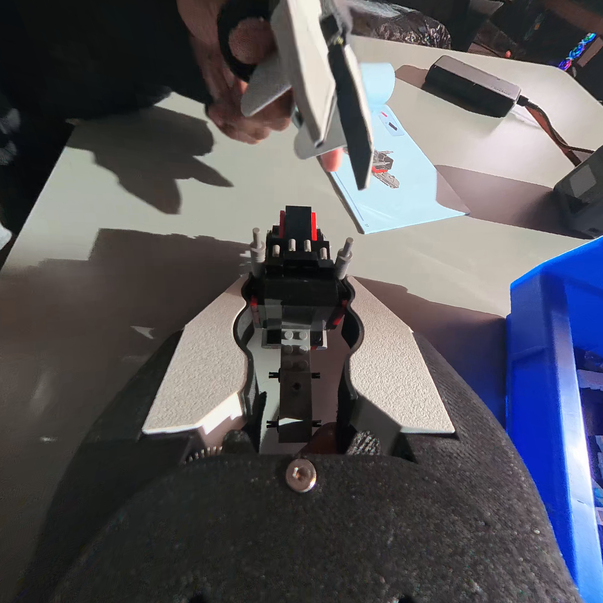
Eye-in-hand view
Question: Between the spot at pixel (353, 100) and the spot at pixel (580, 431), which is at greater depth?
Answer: The spot at pixel (353, 100).

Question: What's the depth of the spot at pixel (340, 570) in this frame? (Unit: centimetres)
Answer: 4.0cm.

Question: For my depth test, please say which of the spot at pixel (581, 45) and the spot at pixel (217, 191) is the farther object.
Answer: The spot at pixel (581, 45).

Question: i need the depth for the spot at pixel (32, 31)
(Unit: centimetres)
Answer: 18.9cm.

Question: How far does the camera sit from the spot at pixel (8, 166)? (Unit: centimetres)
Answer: 21.0cm.

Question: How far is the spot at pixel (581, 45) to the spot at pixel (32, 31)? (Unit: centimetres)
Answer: 438.7cm.

